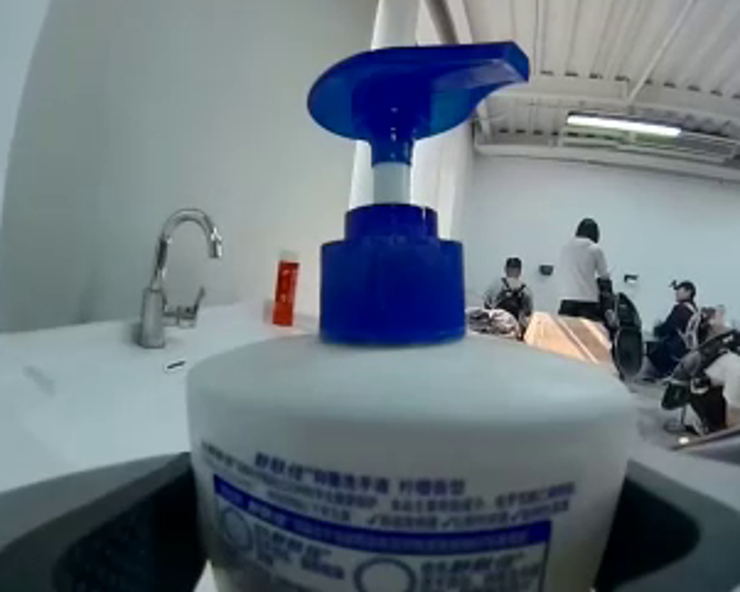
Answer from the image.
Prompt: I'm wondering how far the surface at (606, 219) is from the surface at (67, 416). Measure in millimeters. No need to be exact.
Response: ~5005 mm

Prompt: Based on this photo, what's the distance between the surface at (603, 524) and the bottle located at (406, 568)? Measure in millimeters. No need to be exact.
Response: ~44 mm

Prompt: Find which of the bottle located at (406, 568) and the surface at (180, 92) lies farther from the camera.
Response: the surface at (180, 92)

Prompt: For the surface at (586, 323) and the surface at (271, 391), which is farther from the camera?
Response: the surface at (586, 323)

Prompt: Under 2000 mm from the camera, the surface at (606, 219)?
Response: no

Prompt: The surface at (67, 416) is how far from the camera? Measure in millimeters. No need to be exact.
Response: ~366 mm

